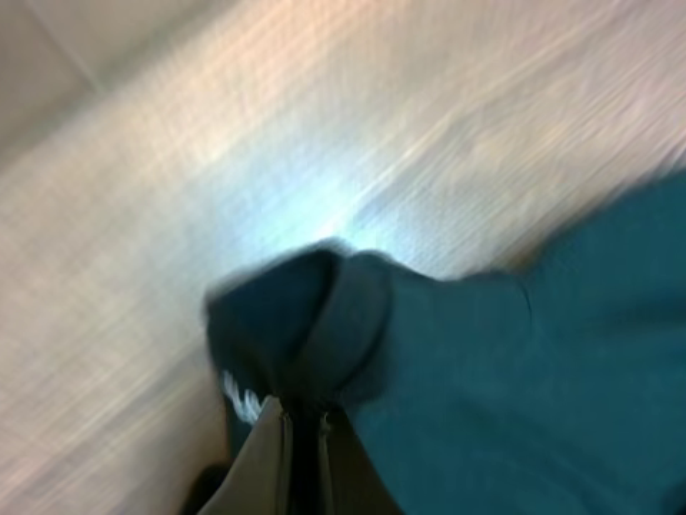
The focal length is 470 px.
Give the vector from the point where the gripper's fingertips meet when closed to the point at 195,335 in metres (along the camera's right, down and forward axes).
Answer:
(-0.076, 0.010, 0.162)

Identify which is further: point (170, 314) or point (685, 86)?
point (685, 86)

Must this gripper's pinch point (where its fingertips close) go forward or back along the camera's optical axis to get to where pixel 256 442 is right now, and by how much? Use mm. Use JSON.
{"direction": "back", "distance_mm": 23}

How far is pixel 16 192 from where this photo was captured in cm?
26.0

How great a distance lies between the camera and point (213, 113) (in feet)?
0.92

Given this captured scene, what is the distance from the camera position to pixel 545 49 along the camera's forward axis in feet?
1.01

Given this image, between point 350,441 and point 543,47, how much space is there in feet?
1.03

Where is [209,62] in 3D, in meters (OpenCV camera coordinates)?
(-0.084, -0.123, 0.286)

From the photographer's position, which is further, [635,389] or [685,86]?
[685,86]

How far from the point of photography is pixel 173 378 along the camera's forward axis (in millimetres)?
252

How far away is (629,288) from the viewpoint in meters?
0.28

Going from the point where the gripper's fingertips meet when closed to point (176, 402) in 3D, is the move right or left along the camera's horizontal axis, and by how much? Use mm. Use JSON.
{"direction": "left", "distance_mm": 84}

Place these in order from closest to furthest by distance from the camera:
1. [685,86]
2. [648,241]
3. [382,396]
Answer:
[382,396] → [648,241] → [685,86]

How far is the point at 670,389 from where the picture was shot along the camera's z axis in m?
0.27

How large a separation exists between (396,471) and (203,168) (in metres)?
0.20

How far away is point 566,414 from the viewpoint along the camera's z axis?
0.26 meters

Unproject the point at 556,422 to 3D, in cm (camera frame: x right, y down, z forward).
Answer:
(11.5, 9.0, 26.0)

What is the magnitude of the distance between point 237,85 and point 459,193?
0.15 m

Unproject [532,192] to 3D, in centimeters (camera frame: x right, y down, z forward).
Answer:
(11.5, -4.0, 29.2)

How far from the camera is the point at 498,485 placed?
25.6 cm

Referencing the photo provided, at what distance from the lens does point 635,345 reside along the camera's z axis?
0.27 m

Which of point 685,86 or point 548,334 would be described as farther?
point 685,86

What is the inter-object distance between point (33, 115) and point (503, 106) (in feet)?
0.94

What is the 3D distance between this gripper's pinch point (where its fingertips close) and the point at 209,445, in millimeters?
180

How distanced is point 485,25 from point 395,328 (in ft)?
0.68

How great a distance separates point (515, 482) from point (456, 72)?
244 millimetres

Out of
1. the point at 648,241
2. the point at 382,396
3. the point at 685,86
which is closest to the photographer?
the point at 382,396
